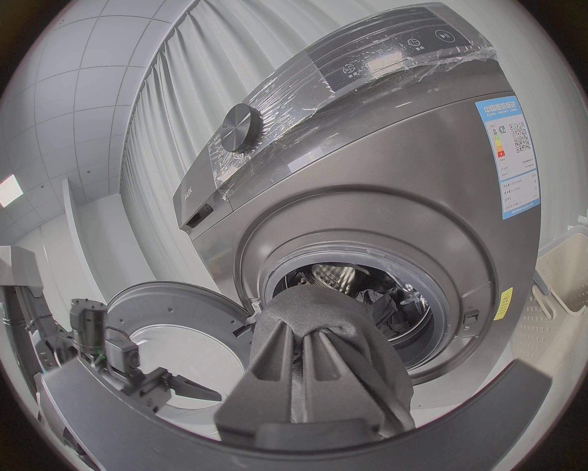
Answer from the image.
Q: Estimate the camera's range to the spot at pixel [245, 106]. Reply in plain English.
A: The depth of the spot at pixel [245, 106] is 5.8 inches.
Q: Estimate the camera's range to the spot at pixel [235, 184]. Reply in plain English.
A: The depth of the spot at pixel [235, 184] is 8.0 inches.
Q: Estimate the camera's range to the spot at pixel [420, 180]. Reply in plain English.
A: The depth of the spot at pixel [420, 180] is 4.5 inches.
